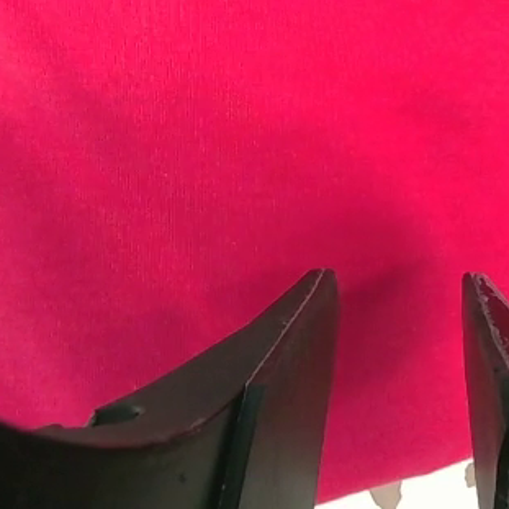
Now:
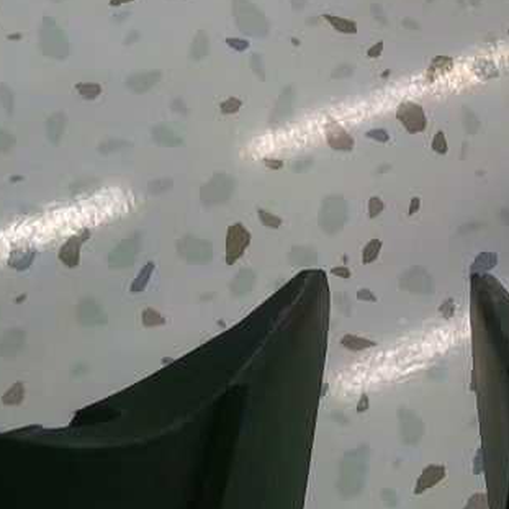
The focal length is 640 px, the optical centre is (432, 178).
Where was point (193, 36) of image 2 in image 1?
out of view
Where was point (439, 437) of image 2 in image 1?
out of view
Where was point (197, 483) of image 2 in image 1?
on the gripper
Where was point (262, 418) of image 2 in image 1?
on the gripper
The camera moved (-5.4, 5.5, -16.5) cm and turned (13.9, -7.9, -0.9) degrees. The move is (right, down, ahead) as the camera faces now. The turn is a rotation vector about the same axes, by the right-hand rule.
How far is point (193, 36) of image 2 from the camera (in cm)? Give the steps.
In image 1: out of view, so can't triangulate
Depth ≈ 31.6 cm
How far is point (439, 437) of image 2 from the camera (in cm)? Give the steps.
In image 1: out of view, so can't triangulate
Depth ≈ 33.4 cm
